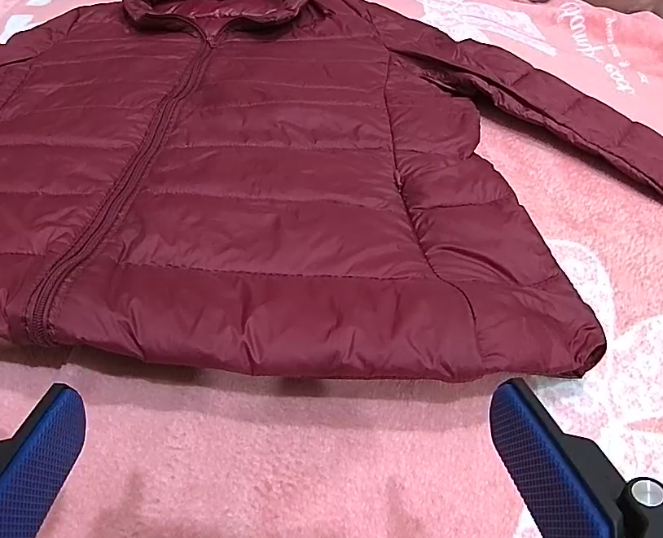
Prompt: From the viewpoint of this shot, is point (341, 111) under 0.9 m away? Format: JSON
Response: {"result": true}

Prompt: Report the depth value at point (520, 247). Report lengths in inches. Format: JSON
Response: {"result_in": 13}

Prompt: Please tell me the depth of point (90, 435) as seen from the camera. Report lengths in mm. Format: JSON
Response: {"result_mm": 232}

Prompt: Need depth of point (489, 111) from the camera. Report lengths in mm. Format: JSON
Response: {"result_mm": 486}

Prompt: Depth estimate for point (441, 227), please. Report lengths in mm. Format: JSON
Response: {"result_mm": 335}

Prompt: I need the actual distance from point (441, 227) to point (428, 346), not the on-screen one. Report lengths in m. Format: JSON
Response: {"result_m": 0.11}

